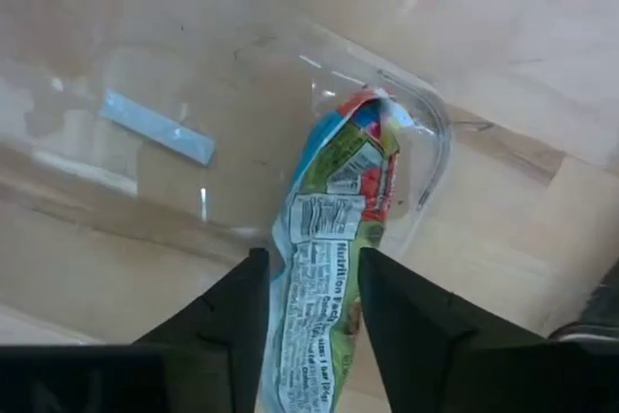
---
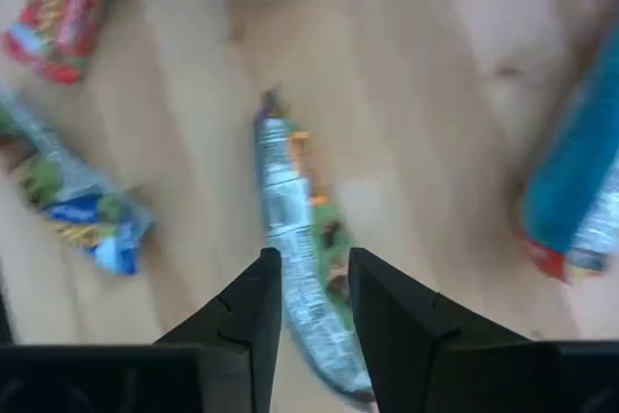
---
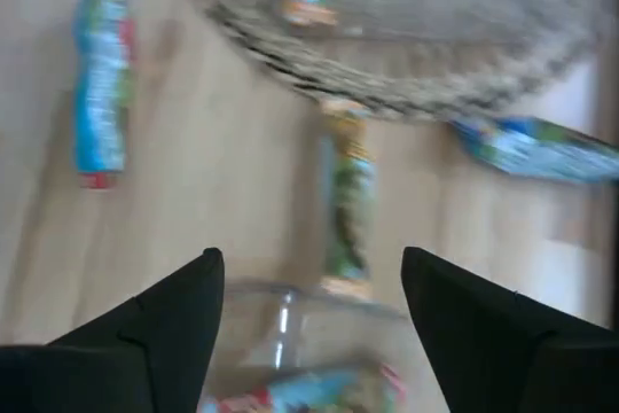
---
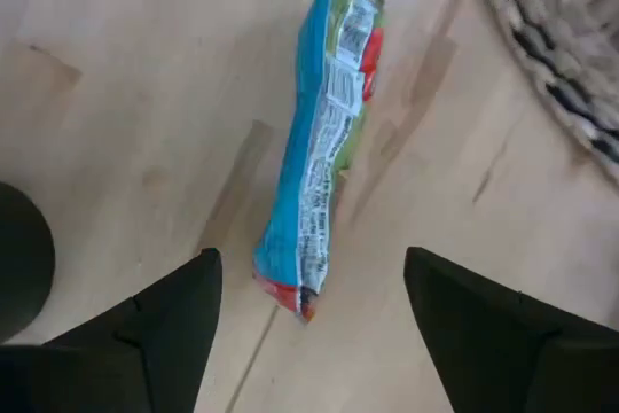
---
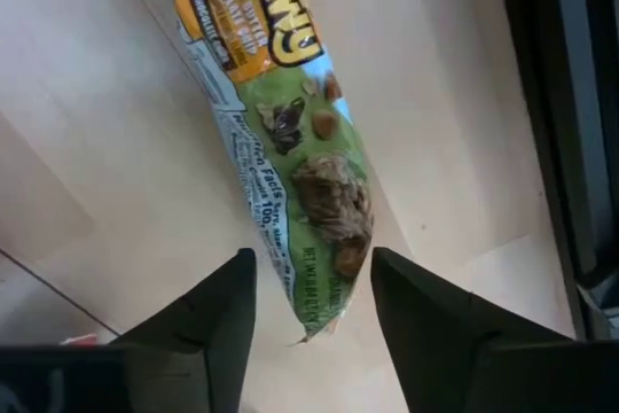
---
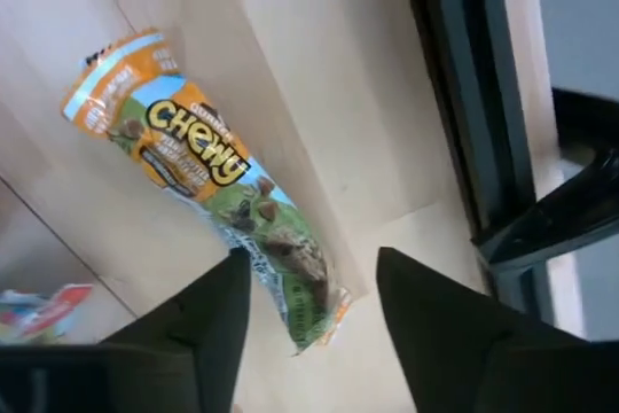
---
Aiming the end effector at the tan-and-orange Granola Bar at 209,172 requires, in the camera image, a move up.
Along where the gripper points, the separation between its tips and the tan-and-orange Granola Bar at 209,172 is 1.4 cm.
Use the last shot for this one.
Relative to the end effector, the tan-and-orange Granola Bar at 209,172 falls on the left.
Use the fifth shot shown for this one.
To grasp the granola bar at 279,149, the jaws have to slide left.
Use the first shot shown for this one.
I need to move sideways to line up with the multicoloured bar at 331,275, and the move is 0.5 cm to the right.
